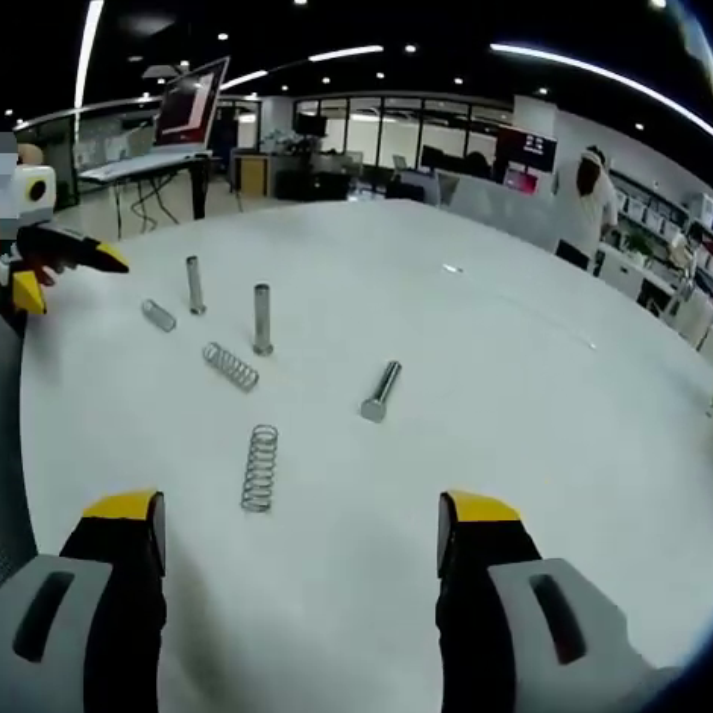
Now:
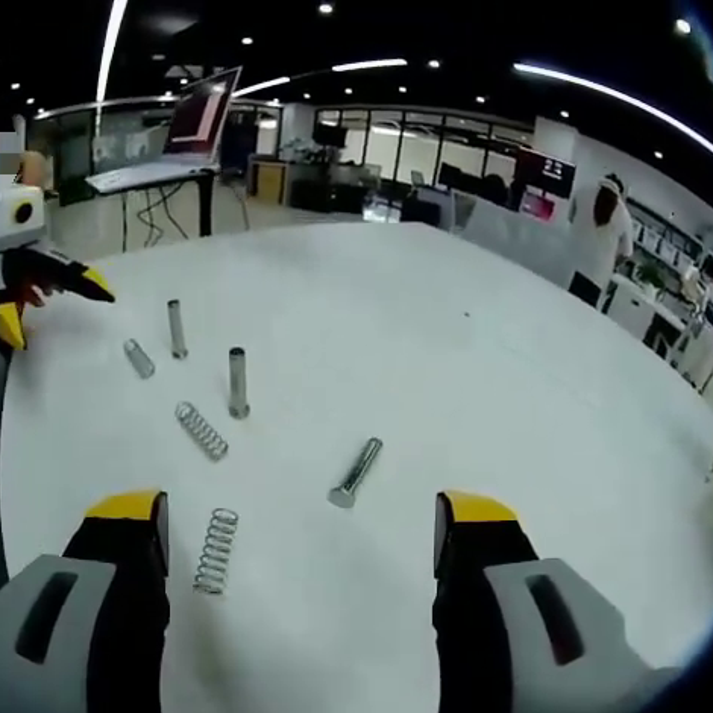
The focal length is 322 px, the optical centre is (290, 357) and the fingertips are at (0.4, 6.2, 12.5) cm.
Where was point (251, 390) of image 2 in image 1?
[273, 330]
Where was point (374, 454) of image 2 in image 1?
[396, 372]
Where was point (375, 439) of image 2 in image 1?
[395, 362]
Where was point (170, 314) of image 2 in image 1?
[189, 271]
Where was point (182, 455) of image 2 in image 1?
[213, 390]
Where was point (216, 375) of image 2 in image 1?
[236, 324]
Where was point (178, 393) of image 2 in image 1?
[202, 340]
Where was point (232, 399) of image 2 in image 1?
[257, 339]
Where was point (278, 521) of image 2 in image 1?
[315, 436]
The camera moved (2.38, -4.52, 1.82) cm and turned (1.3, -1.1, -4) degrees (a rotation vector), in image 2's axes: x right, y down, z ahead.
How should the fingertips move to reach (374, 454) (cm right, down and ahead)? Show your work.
Match in image 1: (396, 372)
Lens distortion: too large to triangulate
Estimated depth: about 22.1 cm
Right of the camera: about 6.1 cm
Down from the camera: about 7.1 cm
From the fingertips = (right, down, depth) - fingertips = (6.1, 7.1, 22.1) - (0.4, 6.2, 12.5) = (5.7, 0.9, 9.6) cm
Would closing now pinch that exact spot? no
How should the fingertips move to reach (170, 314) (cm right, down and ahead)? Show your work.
Match in image 1: (189, 271)
Lens distortion: too large to triangulate
Estimated depth: about 27.4 cm
Right of the camera: about -10.8 cm
Down from the camera: about -3.8 cm
From the fingertips = (right, down, depth) - fingertips = (-10.8, -3.8, 27.4) - (0.4, 6.2, 12.5) = (-11.2, -10.0, 14.9) cm
Would closing now pinch that exact spot? no
